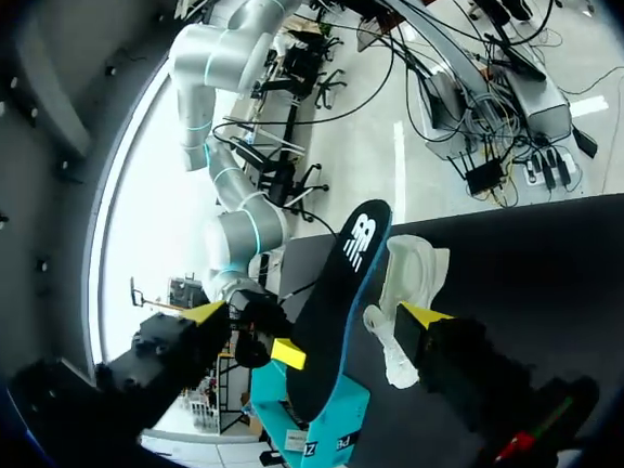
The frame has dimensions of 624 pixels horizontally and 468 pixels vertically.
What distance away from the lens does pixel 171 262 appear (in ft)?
8.809

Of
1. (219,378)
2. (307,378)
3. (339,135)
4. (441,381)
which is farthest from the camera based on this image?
(219,378)

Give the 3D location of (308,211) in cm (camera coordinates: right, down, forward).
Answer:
(-4.3, -25.4, 261.0)

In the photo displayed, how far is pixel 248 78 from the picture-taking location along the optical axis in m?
0.322

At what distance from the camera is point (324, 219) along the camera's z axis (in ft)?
7.447

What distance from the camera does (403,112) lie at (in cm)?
153.2

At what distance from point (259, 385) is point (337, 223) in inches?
62.22

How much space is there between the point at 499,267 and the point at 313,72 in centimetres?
305.2

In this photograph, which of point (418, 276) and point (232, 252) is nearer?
point (418, 276)

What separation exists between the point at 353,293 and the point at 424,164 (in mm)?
1399

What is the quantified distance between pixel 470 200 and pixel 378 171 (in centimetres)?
89.7

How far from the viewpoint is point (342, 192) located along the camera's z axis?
2086 millimetres

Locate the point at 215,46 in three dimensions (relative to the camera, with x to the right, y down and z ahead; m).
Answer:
(-0.167, -0.323, 0.267)

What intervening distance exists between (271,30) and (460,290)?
60.8cm

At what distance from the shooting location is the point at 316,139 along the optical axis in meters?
2.816

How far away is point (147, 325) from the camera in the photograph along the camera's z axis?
6.7cm

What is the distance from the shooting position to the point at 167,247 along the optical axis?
104.97 inches

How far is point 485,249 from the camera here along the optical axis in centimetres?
30.4

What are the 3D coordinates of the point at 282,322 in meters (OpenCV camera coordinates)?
(-0.042, 0.127, 0.309)

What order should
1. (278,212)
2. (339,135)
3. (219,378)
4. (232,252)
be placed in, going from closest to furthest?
(232,252) < (278,212) < (339,135) < (219,378)

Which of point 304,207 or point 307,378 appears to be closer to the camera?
point 307,378

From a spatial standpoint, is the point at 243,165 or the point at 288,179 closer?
the point at 288,179

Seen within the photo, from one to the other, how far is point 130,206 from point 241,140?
1901 mm
